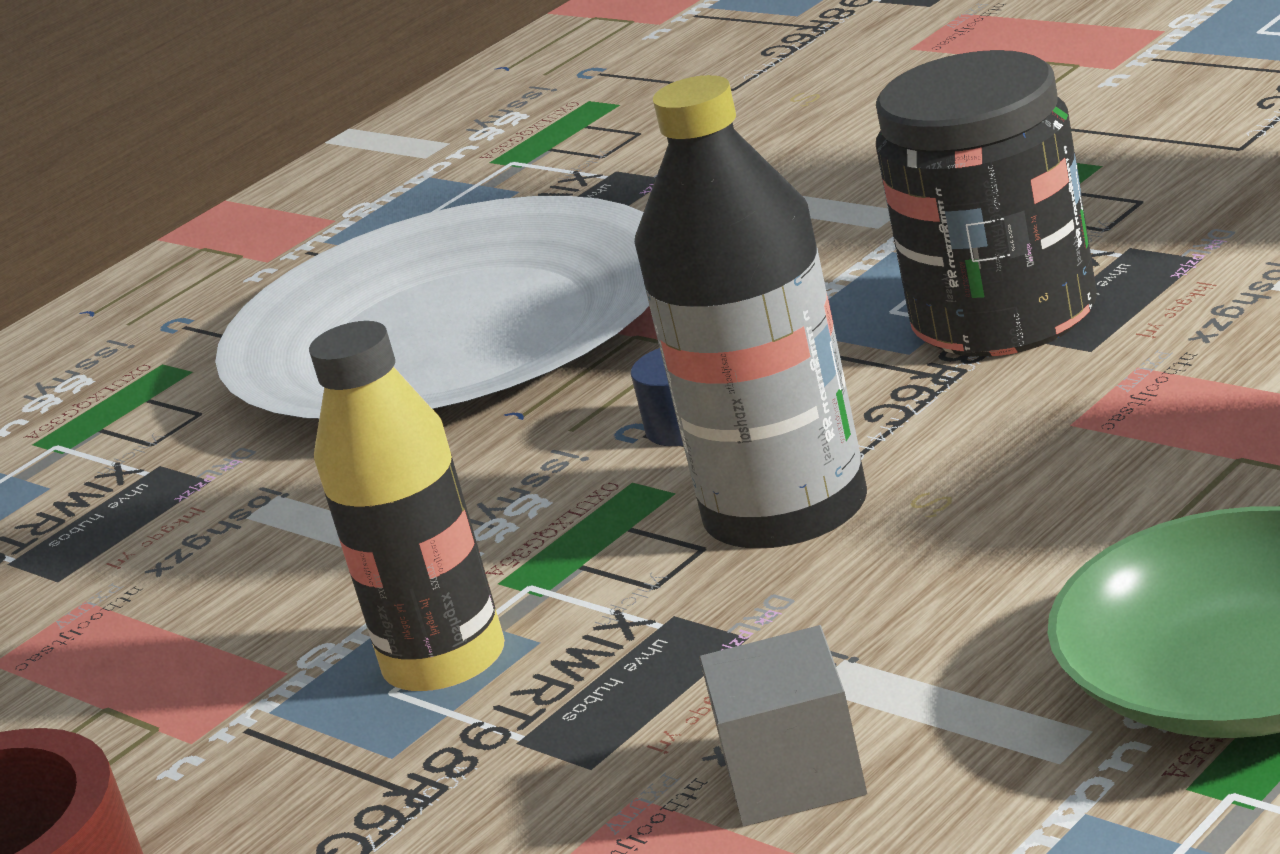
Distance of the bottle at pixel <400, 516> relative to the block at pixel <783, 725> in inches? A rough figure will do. 7
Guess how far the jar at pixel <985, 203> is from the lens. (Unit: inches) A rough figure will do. 46
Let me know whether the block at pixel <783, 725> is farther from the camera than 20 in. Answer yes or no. yes
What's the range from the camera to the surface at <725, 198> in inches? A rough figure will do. 41
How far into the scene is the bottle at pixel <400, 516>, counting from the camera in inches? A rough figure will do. 41
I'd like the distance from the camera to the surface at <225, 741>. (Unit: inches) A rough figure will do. 42
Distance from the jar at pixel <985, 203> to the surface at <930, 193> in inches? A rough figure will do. 1
